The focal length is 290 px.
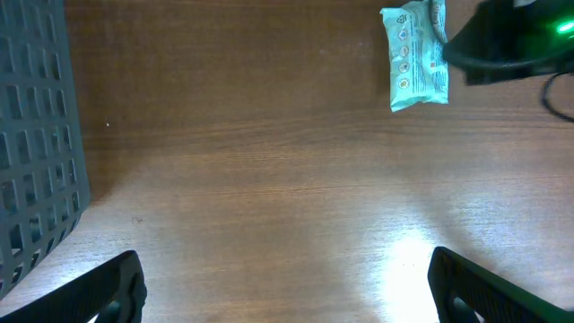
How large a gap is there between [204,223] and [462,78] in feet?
1.306

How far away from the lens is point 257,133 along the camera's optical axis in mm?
378

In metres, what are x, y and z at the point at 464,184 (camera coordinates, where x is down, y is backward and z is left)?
(0.032, -0.416, -0.252)

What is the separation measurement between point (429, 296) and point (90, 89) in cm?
55.1

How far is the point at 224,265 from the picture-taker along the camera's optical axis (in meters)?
0.405

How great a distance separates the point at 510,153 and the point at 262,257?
15.13 inches

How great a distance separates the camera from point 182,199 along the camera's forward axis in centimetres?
38.4

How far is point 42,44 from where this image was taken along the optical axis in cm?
28.4

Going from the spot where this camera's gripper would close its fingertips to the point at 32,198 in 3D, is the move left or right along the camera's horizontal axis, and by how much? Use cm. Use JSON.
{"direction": "left", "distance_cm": 22.9}

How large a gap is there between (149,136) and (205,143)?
0.070 metres

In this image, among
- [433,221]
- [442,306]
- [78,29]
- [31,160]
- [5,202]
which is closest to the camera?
[442,306]

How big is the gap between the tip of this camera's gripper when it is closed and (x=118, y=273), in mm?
49

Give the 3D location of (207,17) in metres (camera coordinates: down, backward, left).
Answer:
(-0.174, -0.348, 0.097)

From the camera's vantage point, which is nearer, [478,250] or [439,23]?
[439,23]

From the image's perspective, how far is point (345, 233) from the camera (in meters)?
0.412

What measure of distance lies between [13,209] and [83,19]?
9.10 inches

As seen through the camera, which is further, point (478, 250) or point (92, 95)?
point (478, 250)

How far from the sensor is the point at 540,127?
0.411 meters

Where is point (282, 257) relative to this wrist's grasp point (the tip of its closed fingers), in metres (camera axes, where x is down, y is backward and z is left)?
(0.101, -0.315, 0.008)

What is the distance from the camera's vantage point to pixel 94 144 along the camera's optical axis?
1.188ft

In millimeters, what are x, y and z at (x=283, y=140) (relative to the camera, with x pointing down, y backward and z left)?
(-29, -382, 6)

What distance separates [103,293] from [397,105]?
1.194ft

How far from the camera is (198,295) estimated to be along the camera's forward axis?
409mm

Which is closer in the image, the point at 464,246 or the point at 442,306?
the point at 442,306

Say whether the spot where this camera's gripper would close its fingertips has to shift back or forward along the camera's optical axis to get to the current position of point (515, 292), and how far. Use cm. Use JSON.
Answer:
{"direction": "back", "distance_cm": 3.0}

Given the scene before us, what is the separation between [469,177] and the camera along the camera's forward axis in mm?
415

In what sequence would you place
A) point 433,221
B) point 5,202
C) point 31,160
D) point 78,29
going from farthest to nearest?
point 433,221
point 78,29
point 31,160
point 5,202
